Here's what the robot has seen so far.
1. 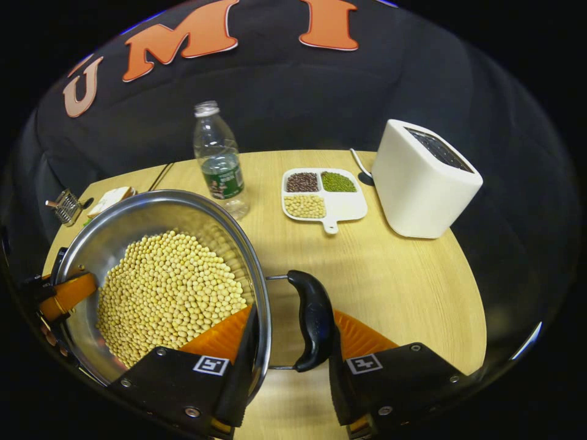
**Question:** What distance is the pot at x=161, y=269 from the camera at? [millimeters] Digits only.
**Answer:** 168

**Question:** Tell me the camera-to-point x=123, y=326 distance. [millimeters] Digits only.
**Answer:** 118

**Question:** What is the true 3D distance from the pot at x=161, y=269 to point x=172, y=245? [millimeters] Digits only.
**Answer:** 32

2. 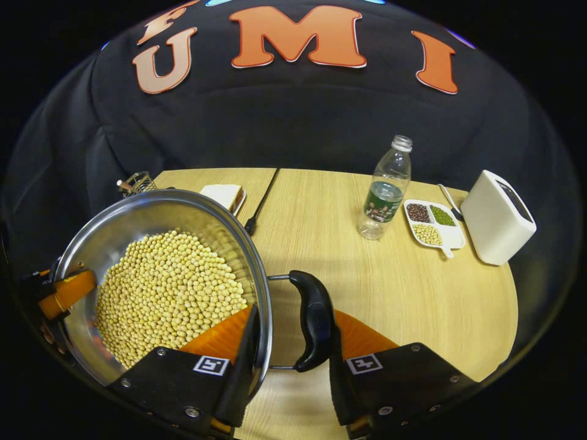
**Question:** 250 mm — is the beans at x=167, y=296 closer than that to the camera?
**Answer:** yep

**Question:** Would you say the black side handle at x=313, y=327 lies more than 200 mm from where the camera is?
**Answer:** nope

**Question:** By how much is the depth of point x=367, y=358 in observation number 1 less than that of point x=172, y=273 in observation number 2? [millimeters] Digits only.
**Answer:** 102

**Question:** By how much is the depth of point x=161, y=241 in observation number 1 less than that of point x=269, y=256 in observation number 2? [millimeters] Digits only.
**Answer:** 129

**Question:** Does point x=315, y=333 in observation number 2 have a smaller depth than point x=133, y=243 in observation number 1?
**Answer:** yep

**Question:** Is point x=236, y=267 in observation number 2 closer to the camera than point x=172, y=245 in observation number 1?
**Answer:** yep

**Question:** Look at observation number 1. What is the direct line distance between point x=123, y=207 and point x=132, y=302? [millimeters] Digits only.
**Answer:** 115

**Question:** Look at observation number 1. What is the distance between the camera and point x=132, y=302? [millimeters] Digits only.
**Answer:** 140

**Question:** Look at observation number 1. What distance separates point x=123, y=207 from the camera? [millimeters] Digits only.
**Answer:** 158

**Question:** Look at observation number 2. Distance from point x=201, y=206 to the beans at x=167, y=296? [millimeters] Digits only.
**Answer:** 99

